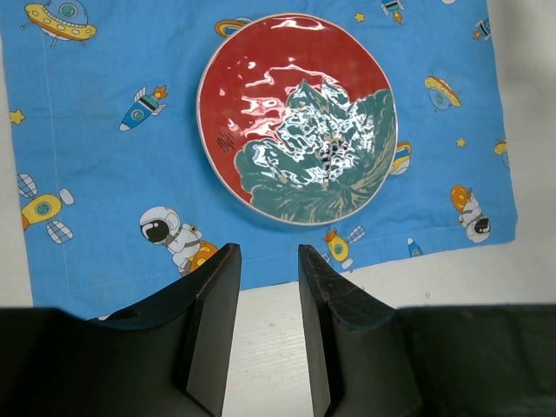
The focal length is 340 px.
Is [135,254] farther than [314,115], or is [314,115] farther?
[314,115]

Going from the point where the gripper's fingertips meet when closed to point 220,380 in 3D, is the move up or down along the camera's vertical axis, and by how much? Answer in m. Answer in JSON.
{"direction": "down", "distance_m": 0.037}

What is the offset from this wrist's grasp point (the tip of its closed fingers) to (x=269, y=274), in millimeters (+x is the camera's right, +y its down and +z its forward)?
(-5, 46, 200)

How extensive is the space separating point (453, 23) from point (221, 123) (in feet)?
1.111

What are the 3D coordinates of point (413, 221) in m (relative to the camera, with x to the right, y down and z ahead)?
(0.157, 0.010, 0.401)

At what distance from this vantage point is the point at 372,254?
38.5 centimetres

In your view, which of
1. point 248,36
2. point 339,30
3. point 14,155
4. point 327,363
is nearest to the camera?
point 327,363

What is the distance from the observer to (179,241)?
32.5cm

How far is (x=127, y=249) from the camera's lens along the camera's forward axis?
311mm

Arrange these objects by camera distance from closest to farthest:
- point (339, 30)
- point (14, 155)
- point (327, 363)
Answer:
point (327, 363)
point (14, 155)
point (339, 30)

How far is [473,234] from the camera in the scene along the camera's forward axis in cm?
42.8

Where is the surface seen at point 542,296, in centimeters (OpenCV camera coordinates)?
(36.2, 11.5, 46.5)

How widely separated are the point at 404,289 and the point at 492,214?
16.2 cm

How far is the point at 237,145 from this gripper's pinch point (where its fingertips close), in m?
0.202

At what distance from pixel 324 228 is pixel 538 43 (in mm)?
423

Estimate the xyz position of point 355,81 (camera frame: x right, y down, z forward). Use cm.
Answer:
(8.3, -14.5, 37.1)

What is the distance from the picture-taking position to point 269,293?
351 millimetres

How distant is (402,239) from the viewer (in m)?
0.397

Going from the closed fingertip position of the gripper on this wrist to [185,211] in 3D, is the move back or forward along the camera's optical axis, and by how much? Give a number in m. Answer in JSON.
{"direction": "forward", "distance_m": 0.178}

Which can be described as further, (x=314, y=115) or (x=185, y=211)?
(x=314, y=115)

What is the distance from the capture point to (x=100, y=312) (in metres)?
0.304

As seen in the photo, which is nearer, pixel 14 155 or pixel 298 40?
pixel 14 155

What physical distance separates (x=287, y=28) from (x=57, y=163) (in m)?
0.254

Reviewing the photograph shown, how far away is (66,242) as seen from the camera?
29.7 centimetres

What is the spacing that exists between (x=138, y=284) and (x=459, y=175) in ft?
1.271

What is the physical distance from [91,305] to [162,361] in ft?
0.959

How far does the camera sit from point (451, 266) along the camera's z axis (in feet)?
1.377
